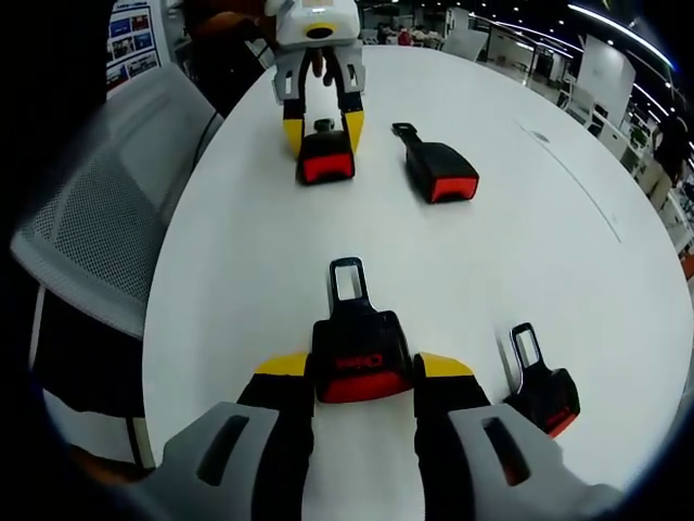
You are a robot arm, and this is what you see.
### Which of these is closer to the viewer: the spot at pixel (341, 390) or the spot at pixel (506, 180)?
the spot at pixel (341, 390)

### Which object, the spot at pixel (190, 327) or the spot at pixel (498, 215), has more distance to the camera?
the spot at pixel (498, 215)

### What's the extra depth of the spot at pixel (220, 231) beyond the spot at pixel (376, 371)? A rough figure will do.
0.09 m

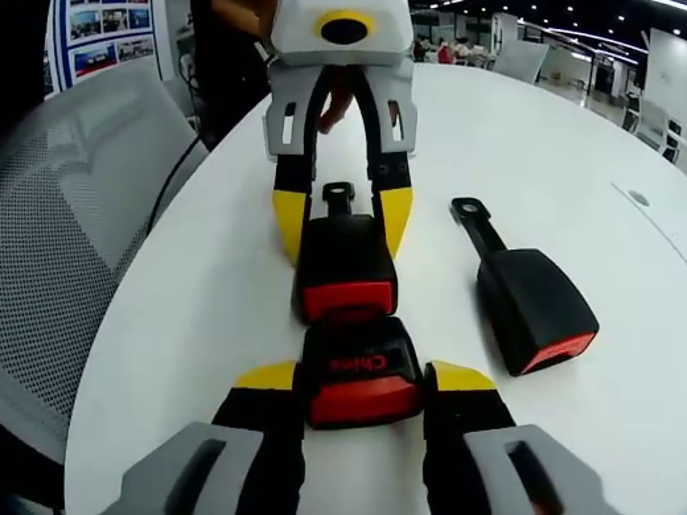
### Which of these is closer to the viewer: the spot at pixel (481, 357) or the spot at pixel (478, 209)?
the spot at pixel (481, 357)

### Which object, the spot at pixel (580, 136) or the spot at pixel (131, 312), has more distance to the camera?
the spot at pixel (580, 136)

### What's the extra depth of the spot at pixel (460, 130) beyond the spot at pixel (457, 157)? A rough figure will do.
0.08 m

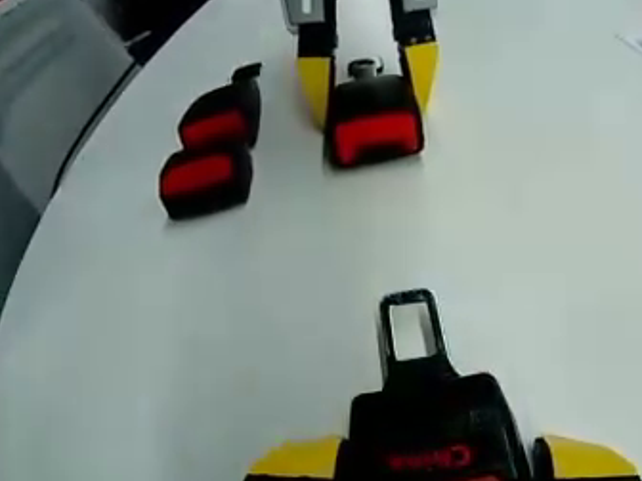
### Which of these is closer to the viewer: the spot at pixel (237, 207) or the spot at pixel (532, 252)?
the spot at pixel (532, 252)

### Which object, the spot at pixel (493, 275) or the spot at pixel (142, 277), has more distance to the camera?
the spot at pixel (142, 277)

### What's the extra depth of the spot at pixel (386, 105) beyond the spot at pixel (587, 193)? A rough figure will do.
0.03 m

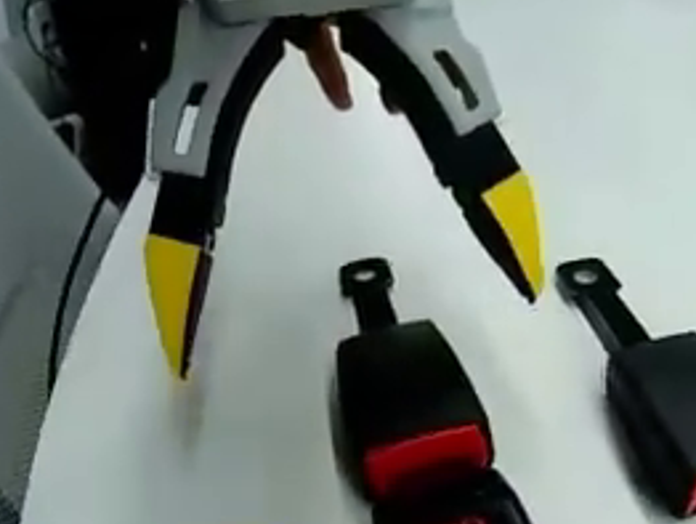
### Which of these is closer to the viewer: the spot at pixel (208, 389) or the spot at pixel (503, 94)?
the spot at pixel (208, 389)

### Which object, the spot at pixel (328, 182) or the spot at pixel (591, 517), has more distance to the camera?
the spot at pixel (328, 182)

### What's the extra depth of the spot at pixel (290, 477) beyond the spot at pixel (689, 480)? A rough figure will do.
0.06 m

